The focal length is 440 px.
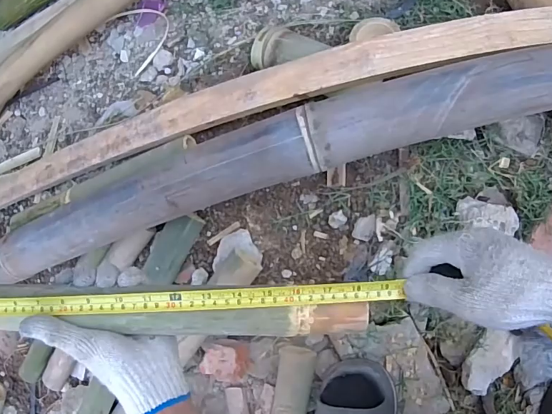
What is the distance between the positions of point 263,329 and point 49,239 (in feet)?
1.110

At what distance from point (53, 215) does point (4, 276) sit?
0.143 m

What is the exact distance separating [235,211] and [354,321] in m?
0.292

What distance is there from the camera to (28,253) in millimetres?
537

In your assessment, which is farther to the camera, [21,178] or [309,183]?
[21,178]

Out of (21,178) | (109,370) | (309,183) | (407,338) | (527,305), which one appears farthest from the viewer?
(21,178)

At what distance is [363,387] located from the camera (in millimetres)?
492

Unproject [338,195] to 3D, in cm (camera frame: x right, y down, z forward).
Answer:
(8.3, -1.5, 58.3)

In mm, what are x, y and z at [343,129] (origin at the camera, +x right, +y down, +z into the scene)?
(67, -79, 436)

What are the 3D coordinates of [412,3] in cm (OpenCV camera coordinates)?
(19.6, -31.0, 58.4)

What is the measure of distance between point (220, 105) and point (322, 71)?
0.141 m

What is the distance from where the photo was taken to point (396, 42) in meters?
0.491

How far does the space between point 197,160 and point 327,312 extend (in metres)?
0.222

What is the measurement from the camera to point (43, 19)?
0.783 meters

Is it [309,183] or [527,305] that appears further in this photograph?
[309,183]

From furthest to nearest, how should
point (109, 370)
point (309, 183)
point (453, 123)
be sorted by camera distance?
point (309, 183), point (453, 123), point (109, 370)

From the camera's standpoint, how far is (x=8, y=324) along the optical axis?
0.345m

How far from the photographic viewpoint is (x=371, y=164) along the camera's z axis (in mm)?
590

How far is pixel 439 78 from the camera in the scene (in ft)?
1.350

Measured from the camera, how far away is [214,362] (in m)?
0.555

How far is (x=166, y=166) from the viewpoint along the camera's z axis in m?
0.484

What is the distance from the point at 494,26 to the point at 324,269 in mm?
382
